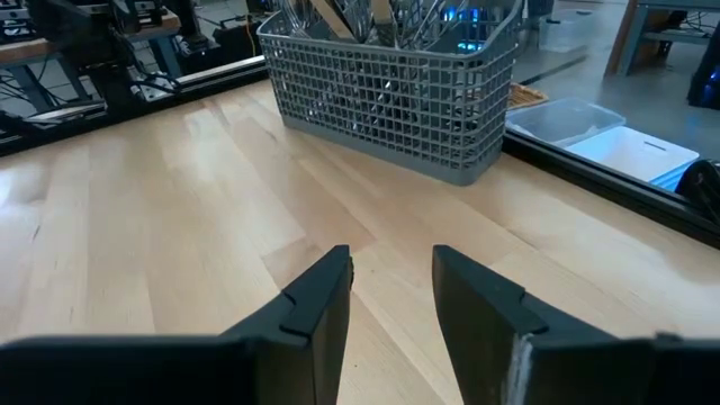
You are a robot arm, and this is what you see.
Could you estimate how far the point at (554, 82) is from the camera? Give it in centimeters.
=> 274 centimeters
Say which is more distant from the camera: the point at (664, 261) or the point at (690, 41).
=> the point at (690, 41)
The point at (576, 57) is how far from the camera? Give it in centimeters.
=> 309 centimeters
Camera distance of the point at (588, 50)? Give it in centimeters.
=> 326 centimeters
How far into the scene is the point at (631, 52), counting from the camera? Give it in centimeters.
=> 277 centimeters
